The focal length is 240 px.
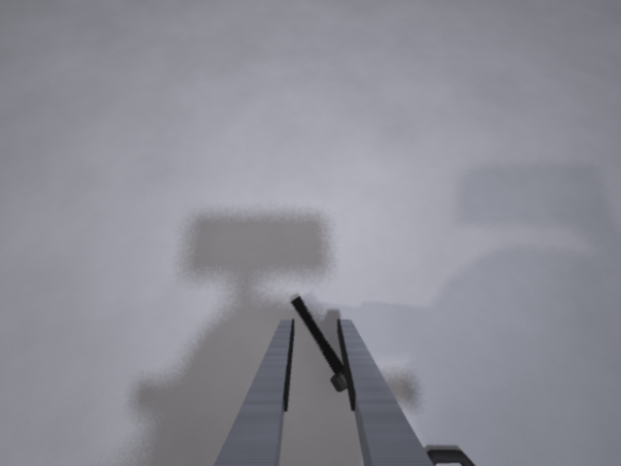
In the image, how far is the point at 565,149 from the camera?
0.565 feet

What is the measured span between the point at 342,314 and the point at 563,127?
0.722 feet

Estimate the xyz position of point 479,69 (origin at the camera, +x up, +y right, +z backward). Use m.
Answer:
(0.140, 0.145, -0.207)

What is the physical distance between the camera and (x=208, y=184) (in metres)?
0.15

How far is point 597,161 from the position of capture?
0.17 m

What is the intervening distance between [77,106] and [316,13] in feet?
0.72

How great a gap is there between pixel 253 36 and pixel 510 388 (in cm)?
30.3

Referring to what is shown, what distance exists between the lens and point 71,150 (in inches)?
6.17

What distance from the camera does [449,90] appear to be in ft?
0.64

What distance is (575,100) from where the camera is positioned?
0.19 m

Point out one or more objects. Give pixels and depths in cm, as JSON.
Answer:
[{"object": "bolt", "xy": [323, 345], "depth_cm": 10.8}]

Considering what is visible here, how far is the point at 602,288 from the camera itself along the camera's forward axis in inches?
5.19

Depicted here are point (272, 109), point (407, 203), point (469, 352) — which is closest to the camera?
point (469, 352)

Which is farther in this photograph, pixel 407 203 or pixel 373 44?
pixel 373 44

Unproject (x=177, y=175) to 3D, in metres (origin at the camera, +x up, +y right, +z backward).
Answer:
(0.036, -0.084, -0.152)

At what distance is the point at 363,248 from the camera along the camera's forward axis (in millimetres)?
137

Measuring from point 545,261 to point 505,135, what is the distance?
0.316 ft

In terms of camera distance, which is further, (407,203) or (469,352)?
(407,203)
